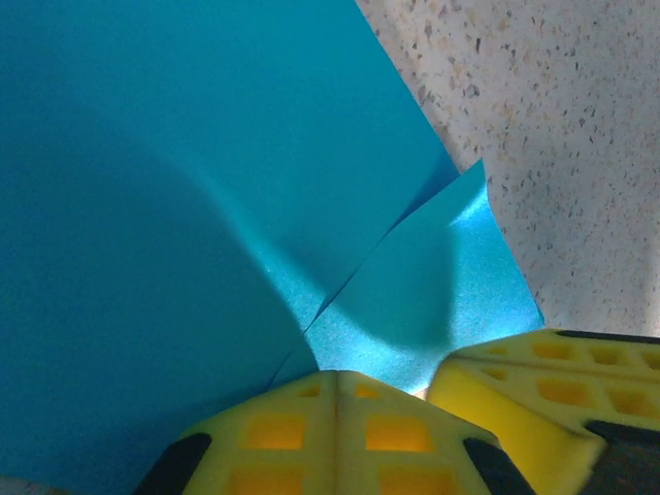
(1) Which object lies further away from the lens, the surface at [426, 317] or the paper @ [186, 205]?
A) the surface at [426, 317]
B) the paper @ [186, 205]
Solution: A
(2) Say which is more distant from the camera: the surface at [628, 132] or the surface at [21, 321].
A) the surface at [628, 132]
B) the surface at [21, 321]
Solution: A
(3) Please determine whether the surface at [34, 405] is closer to the camera than the surface at [289, 317].
A) No
B) Yes
Solution: B
